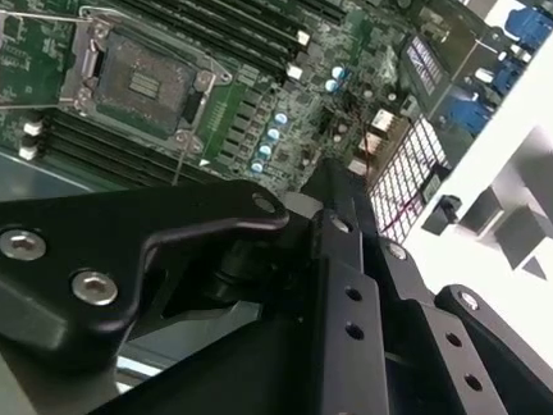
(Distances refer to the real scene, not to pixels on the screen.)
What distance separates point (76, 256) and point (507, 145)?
0.168 metres

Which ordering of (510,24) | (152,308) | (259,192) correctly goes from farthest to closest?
(510,24) → (259,192) → (152,308)

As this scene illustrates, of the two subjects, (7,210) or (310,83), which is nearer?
(7,210)

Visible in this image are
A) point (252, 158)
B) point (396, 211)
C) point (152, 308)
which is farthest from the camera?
point (252, 158)

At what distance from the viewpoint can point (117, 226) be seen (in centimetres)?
8.5

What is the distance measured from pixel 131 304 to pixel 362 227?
74 millimetres

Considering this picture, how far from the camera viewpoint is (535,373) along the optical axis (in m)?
0.095

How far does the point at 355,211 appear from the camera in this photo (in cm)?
13.7

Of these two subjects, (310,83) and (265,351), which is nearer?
(265,351)

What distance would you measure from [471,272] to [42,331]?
41.6cm

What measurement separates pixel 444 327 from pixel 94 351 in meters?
0.061

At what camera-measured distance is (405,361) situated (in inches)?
3.58

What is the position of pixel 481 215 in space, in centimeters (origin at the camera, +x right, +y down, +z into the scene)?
(14.9, 0.6, 36.0)

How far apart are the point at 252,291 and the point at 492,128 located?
0.410 feet

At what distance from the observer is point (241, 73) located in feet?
1.112

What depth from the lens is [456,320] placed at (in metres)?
0.098

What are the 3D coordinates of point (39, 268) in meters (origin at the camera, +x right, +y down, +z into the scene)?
(-0.032, 0.008, 0.070)

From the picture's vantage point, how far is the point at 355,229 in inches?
4.90

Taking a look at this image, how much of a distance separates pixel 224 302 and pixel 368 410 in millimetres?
49

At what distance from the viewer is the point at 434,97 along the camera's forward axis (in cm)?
23.3

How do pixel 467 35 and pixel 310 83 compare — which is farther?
pixel 310 83

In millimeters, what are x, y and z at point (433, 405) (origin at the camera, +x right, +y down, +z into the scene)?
(25, 32, 80)

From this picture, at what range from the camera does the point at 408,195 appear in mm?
254
